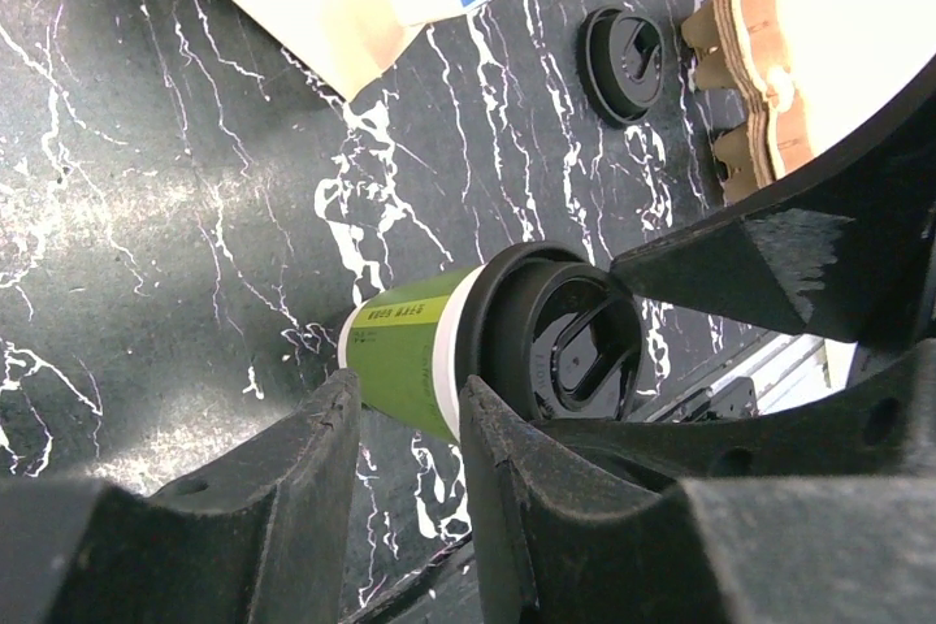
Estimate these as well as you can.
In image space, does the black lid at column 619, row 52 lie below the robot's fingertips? no
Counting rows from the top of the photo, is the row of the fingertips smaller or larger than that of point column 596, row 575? smaller
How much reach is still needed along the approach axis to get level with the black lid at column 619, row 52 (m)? 0.32
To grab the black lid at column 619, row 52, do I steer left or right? right
